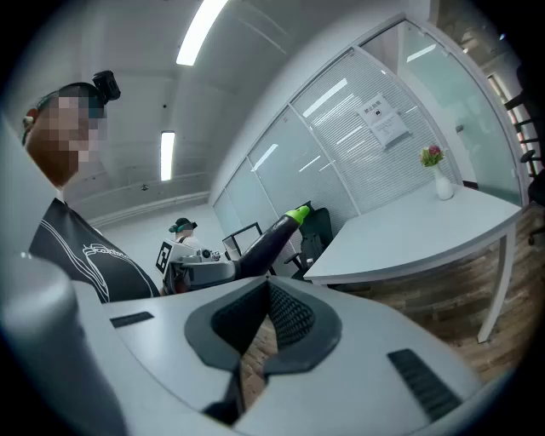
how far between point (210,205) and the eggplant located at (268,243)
4.03 meters
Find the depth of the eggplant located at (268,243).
0.16 meters
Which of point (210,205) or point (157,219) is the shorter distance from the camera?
point (157,219)
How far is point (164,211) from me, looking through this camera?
2.94 meters
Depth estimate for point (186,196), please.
3.06 meters
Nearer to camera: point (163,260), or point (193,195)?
point (163,260)
